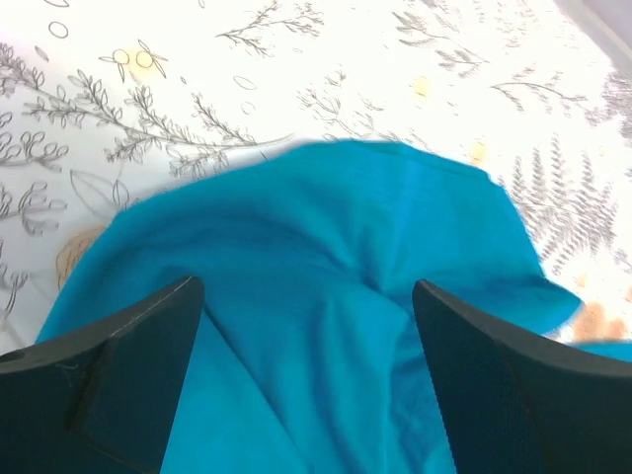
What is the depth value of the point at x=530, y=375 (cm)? 7.0
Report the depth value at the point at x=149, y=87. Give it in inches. 6.5
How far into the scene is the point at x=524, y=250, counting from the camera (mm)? 261
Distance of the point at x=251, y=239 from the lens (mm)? 185
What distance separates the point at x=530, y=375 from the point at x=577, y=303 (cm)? 23.0
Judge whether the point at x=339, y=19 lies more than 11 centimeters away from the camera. Yes.
